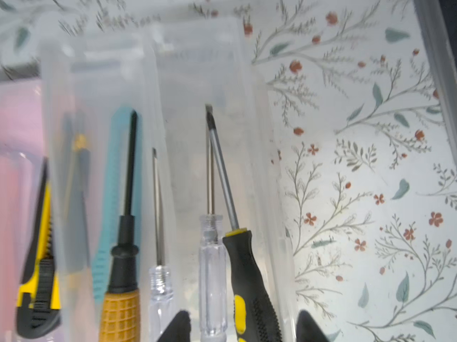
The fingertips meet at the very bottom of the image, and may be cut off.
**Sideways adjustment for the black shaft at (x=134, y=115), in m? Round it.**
0.07 m left

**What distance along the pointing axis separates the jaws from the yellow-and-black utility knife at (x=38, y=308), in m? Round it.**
0.05 m

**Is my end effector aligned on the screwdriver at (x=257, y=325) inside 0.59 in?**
nope

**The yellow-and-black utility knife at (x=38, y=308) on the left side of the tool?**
yep

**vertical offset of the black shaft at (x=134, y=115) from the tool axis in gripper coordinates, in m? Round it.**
0.06 m up

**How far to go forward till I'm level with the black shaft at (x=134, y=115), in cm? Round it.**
10 cm

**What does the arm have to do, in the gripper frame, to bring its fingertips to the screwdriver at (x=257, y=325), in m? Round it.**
0.01 m right / 0.04 m down / 0.02 m forward

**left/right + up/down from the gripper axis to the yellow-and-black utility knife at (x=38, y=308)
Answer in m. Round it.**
0.14 m left / 0.06 m down

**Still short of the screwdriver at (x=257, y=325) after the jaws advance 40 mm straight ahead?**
nope

